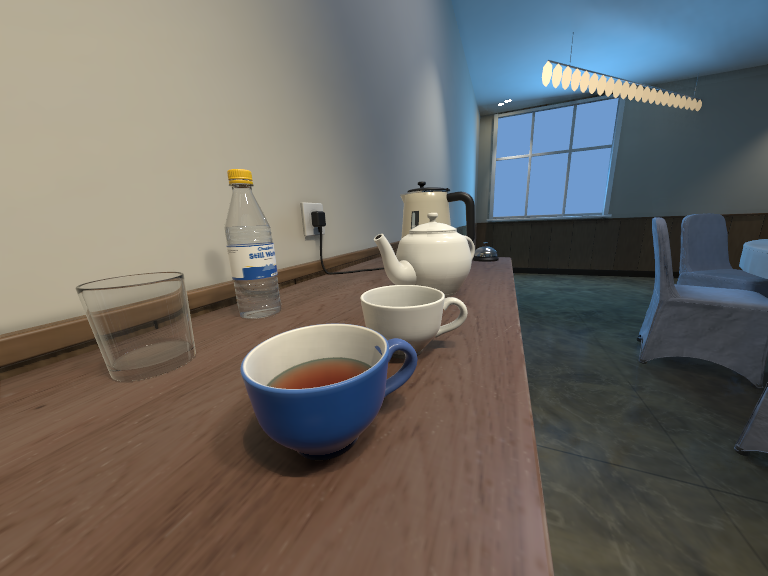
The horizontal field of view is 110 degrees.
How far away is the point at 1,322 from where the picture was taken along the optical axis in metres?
0.283

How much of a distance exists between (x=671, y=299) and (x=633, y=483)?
1.235m

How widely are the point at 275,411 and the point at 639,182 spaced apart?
217.56 inches

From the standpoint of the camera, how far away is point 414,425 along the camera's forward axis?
0.620ft

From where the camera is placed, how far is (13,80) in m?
0.281

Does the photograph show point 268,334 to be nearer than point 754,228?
Yes

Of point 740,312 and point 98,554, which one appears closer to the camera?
point 98,554

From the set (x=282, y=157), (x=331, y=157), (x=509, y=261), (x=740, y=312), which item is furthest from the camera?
(x=740, y=312)

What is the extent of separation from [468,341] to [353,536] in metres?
0.226

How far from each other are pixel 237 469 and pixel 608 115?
555.9cm

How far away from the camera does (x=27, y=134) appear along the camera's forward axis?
0.956 feet

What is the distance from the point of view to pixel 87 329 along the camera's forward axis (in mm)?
330

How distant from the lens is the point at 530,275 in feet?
15.036

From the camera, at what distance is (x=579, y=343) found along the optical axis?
83.71 inches

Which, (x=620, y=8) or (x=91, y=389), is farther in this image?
(x=620, y=8)

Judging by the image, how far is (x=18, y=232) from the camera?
0.290m

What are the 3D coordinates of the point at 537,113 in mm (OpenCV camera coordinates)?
(2349, -2670, 4175)

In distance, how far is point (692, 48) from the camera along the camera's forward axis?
2841 mm

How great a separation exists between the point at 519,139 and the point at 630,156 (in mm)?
1510

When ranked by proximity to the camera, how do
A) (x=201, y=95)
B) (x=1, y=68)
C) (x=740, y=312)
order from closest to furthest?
(x=1, y=68) → (x=201, y=95) → (x=740, y=312)

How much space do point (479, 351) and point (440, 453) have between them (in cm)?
14.4

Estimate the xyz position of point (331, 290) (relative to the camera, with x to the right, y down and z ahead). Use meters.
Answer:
(-0.111, 0.005, 0.578)

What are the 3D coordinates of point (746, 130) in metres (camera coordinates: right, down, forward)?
(4.526, -1.966, 3.407)
